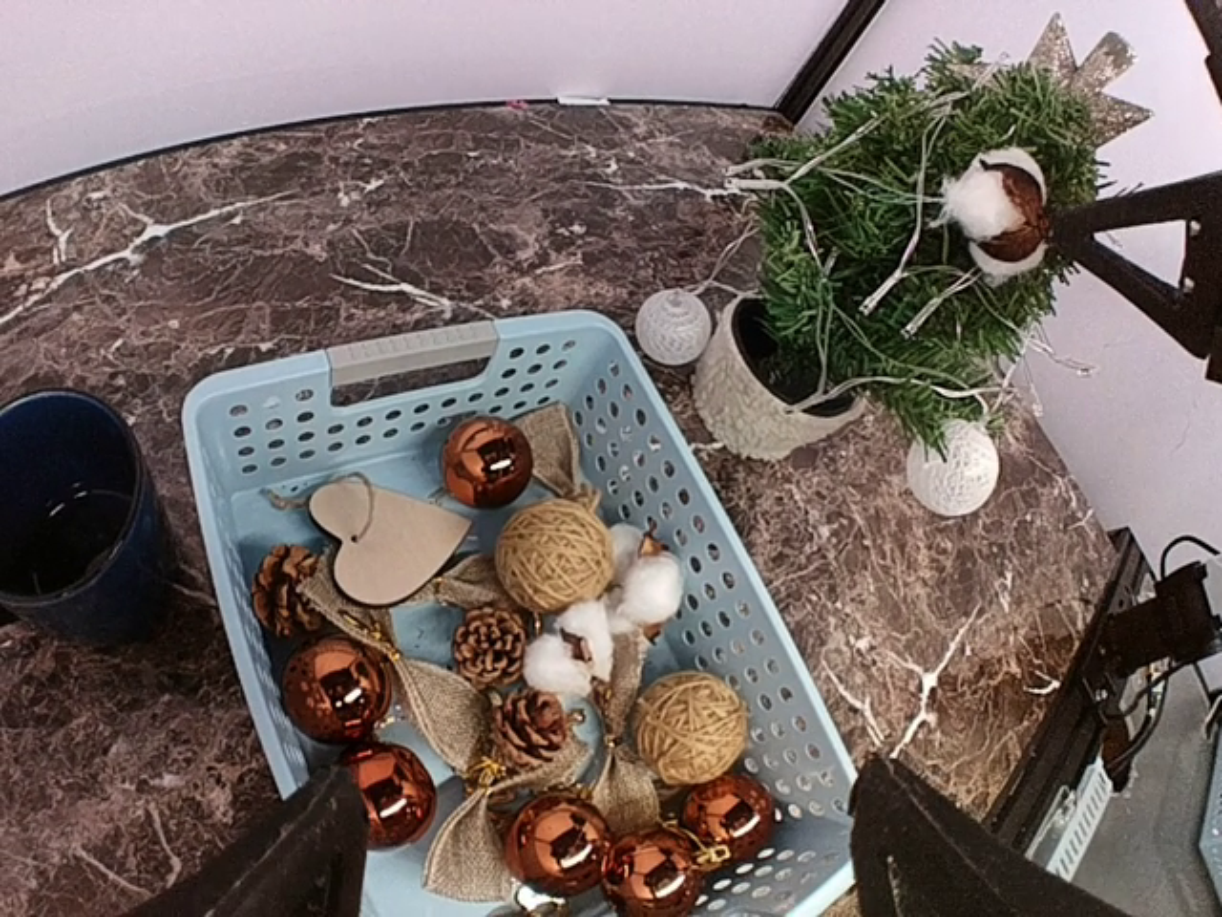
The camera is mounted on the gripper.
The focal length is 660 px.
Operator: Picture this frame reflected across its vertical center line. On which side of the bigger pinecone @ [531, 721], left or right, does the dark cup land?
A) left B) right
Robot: B)
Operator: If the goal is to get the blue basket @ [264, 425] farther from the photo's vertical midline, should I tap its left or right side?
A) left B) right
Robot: B)
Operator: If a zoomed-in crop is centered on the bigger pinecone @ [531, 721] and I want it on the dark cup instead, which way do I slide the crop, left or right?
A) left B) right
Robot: A)
